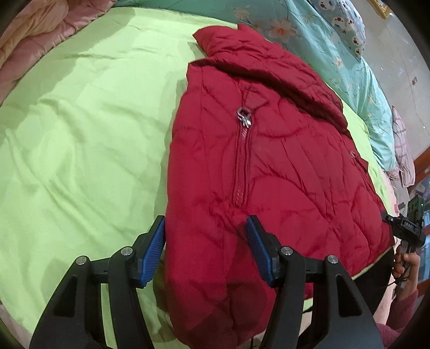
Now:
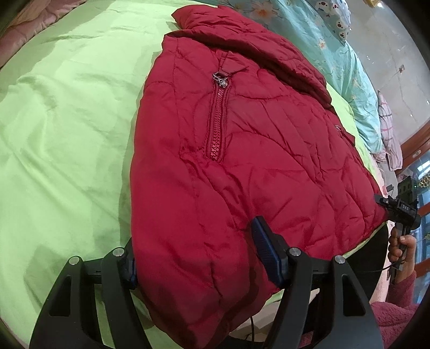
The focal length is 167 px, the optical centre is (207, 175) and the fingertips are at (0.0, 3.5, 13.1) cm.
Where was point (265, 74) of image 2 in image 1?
[285, 105]
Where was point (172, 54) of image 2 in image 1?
[198, 91]
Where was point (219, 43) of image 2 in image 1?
[242, 73]
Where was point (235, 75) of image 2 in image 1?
[257, 111]
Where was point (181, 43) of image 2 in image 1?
[206, 75]
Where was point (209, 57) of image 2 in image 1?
[233, 90]
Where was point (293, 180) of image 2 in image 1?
[306, 219]
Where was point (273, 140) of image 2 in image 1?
[290, 180]
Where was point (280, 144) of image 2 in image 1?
[296, 184]
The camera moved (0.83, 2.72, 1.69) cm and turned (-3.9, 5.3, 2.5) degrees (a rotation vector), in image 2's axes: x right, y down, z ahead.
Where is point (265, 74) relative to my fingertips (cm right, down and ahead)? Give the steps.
In image 1: (285, 105)
Lens distortion: too large to triangulate
Depth by eye ~ 22.4 cm
Right of the camera ~ 9.5 cm
Down from the camera ~ -16.7 cm
Offset = (right, down, depth) - fingertips = (9.5, -16.7, 22.4) - (0.0, 3.5, 13.1) = (9.5, -20.2, 9.3) cm
Would the fingertips close on that exact spot? no
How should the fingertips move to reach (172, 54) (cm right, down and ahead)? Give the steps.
In image 1: (198, 91)
Lens distortion: too large to triangulate
Depth by eye ~ 14.4 cm
Right of the camera ~ -3.8 cm
Down from the camera ~ -13.3 cm
Offset = (right, down, depth) - fingertips = (-3.8, -13.3, 14.4) - (0.0, 3.5, 13.1) = (-3.8, -16.8, 1.3) cm
Would the fingertips close on that exact spot? no
